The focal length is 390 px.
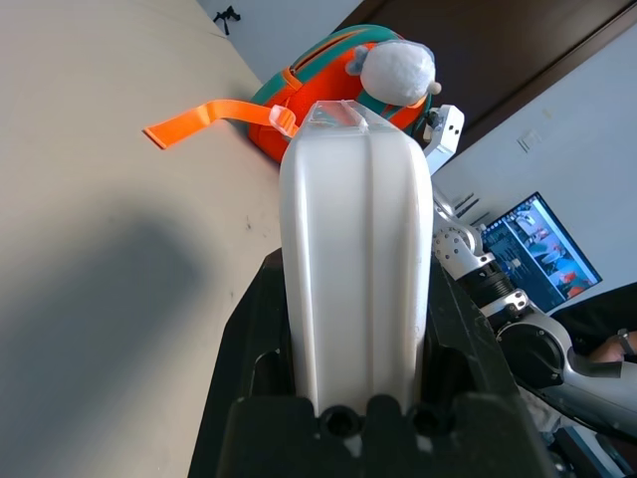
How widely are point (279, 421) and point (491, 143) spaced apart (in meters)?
2.388

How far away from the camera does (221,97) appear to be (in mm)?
598

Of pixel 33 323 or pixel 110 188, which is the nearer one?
pixel 33 323

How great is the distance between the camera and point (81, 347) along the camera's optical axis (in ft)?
0.697

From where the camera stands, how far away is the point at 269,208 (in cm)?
50.2

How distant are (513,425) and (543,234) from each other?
2317 mm

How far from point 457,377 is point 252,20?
8.681ft

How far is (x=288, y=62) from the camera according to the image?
2346mm

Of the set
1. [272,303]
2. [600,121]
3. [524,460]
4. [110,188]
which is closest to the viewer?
[524,460]

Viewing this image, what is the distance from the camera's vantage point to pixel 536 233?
2072 mm

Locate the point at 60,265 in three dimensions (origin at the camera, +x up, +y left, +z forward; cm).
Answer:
(-1.4, 15.4, 23.1)

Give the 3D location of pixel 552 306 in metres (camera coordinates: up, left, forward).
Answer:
(-0.363, -1.306, 2.163)

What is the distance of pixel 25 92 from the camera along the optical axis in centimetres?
29.0

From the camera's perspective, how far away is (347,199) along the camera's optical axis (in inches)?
3.06

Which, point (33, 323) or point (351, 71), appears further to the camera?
point (351, 71)

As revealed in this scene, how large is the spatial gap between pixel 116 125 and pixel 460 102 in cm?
215.2

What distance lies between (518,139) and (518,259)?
0.656 metres

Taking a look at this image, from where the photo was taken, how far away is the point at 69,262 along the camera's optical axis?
0.778 feet

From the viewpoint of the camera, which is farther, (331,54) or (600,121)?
(600,121)

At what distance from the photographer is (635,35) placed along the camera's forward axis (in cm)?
188.1

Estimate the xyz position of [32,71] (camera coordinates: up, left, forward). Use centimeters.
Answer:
(13.5, 22.7, 30.8)

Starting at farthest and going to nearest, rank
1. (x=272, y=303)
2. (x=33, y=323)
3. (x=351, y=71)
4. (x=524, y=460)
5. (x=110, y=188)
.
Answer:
(x=351, y=71) → (x=110, y=188) → (x=33, y=323) → (x=272, y=303) → (x=524, y=460)

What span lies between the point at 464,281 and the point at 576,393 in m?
0.149
